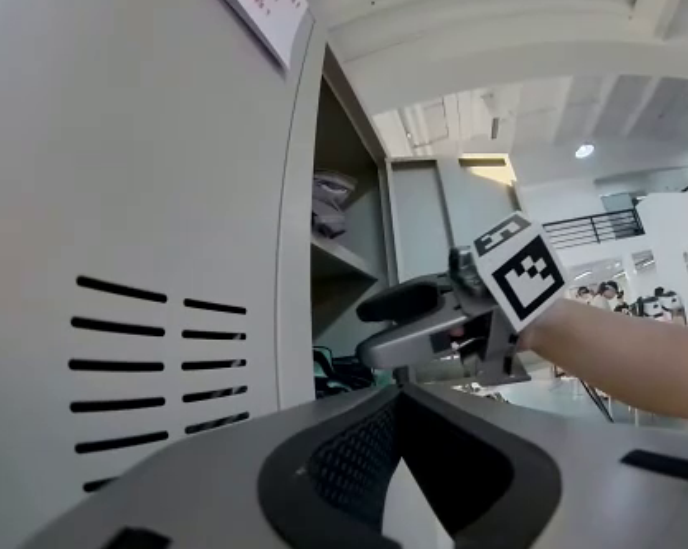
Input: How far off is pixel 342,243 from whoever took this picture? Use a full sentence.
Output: The estimated depth of pixel 342,243 from the camera is 50.2 cm.
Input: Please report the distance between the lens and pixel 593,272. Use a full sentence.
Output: Pixel 593,272 sits 430.9 cm from the camera.
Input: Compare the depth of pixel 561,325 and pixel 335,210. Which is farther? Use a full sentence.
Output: Of pixel 561,325 and pixel 335,210, the camera is farther from pixel 335,210.
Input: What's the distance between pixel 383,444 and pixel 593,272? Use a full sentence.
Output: A straight line from pixel 383,444 to pixel 593,272 would be 741.6 cm long.
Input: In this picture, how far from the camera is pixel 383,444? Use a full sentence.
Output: The distance from the camera to pixel 383,444 is 8.8 cm.
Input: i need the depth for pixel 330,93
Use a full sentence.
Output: Pixel 330,93 is at a depth of 31.4 cm.
